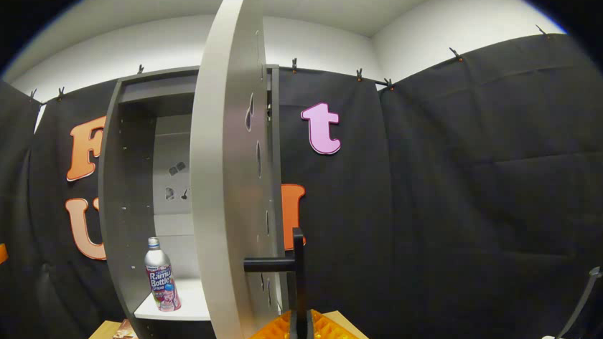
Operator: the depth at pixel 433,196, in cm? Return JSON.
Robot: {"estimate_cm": 30.5}
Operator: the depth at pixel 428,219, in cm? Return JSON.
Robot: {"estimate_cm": 30.7}
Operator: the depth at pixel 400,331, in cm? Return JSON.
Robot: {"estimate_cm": 29.2}
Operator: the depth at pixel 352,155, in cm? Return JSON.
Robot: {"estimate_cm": 36.5}
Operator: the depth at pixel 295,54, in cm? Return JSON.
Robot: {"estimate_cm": 50.1}
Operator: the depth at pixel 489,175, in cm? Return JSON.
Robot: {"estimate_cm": 22.3}
